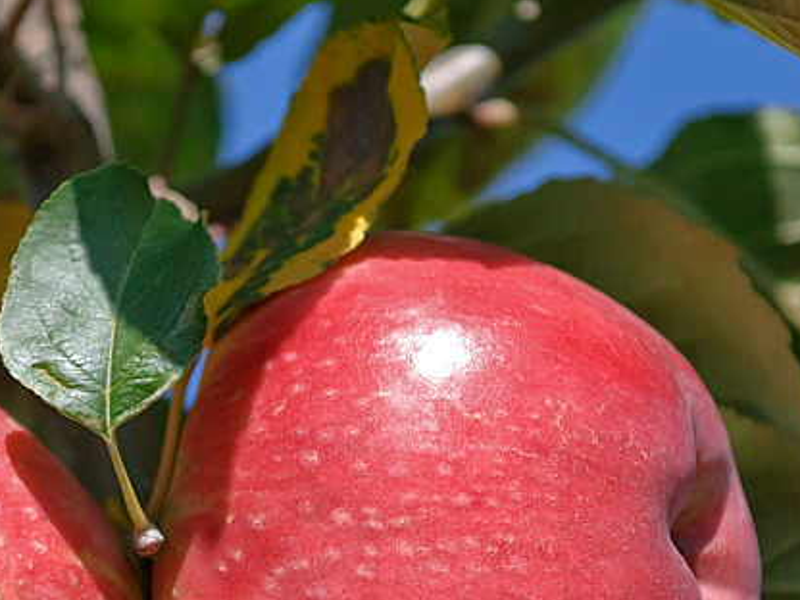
what depth is the yellowing leaf at (327,168) at
Use cm.
33.7 centimeters
In the actual world, the red apple at (456,577) is how far from the yellowing leaf at (327,168)? Use cm.
6.0 centimeters
Check: the red apple at (456,577) nearer than 60 centimeters to camera? True or false?
True
camera to point (716,537) distance pls
Use cm.
33.7 centimeters
Next, the distance between point (716,537) and point (645,414). Use cm.
2.6 centimeters
Is point (372,137) more than 20 centimeters from where the picture was taken? True or false?
True
